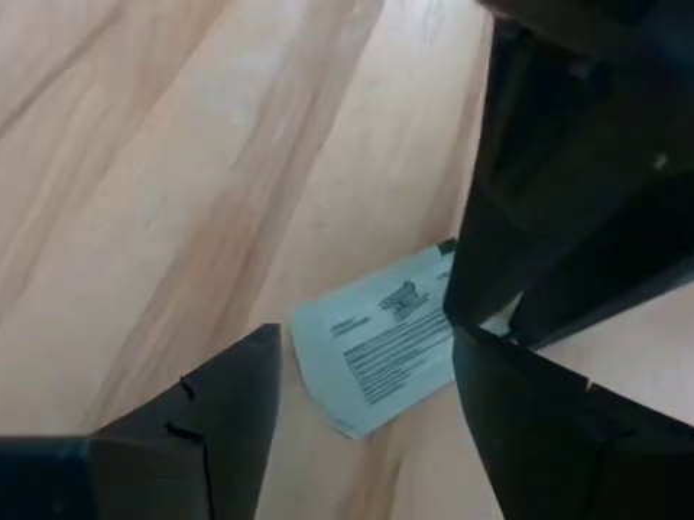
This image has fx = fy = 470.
closest to cam between pixel (613,96) and pixel (246,276)? pixel (613,96)
Could you estimate how far pixel (441,33) is from the camera? about 18.7 cm
quick q: pixel (534,380) farther from cam than pixel (284,311)? Return a boolean. false
